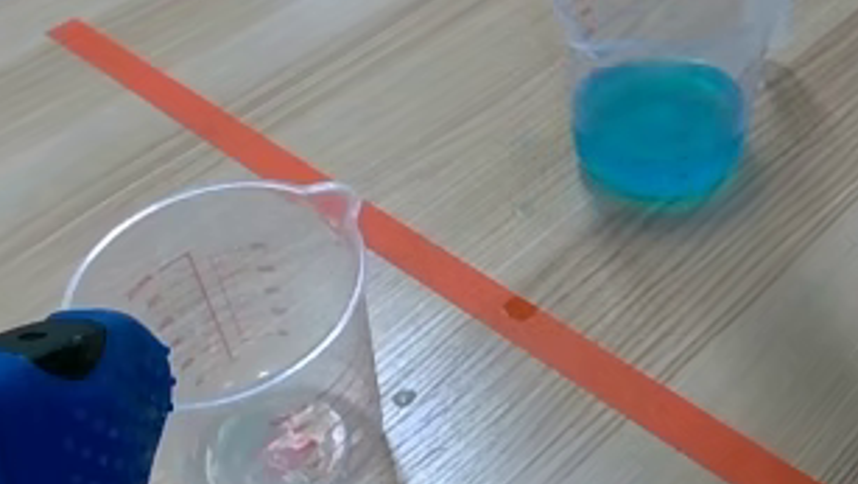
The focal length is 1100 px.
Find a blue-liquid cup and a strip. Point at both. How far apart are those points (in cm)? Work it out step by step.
Blue-liquid cup: at (672, 12), depth ≈ 48.4 cm
Strip: at (753, 471), depth ≈ 37.5 cm
Difference in the image plane ≈ 18.7 cm
Depth difference = 48.4 − 37.5 = 10.9 cm
Distance = √(difference in the image plane² + depth difference²) = √(18.7² + 10.9²) = 21.6 cm
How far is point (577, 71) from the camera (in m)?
0.44
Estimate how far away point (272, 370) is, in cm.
40.8
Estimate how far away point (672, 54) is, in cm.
42.1
